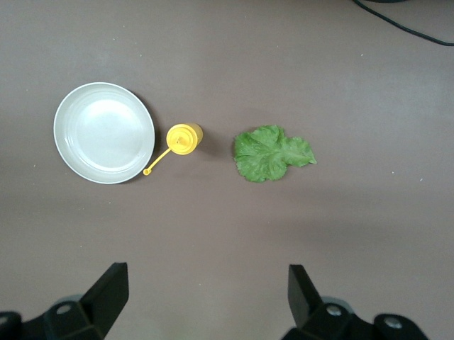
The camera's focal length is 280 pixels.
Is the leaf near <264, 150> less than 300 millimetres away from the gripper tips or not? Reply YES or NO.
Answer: NO
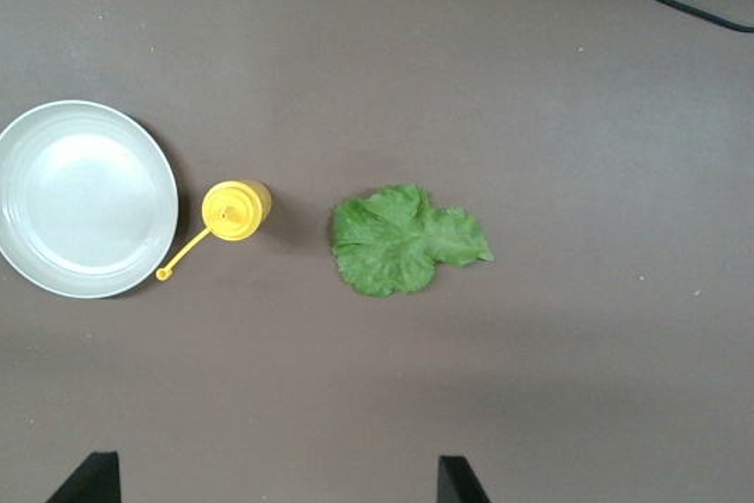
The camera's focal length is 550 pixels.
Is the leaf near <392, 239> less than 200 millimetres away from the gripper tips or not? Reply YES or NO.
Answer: NO
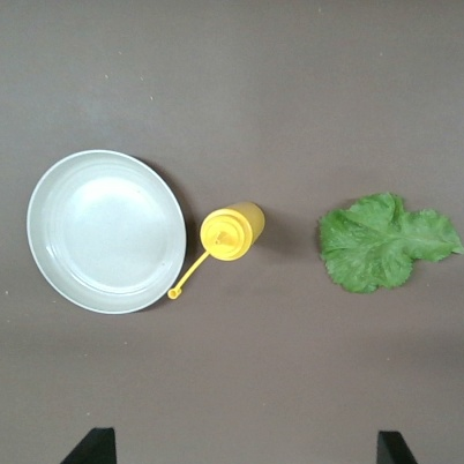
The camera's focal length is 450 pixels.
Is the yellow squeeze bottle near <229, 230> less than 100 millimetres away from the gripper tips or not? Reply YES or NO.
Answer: NO
